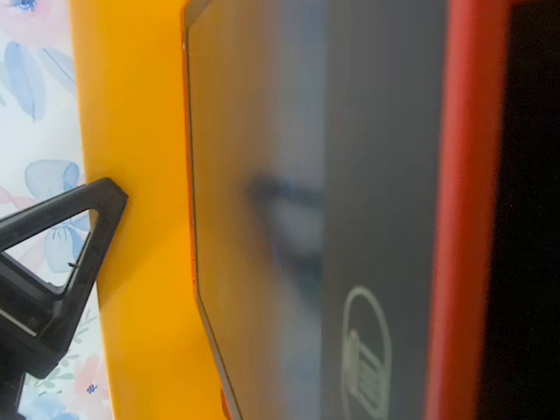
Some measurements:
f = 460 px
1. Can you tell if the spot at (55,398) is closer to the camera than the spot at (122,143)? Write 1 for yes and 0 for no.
0
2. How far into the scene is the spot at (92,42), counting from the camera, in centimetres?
21.3 cm
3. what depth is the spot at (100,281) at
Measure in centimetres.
24.8 cm
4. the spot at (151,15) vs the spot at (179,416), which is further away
The spot at (179,416)
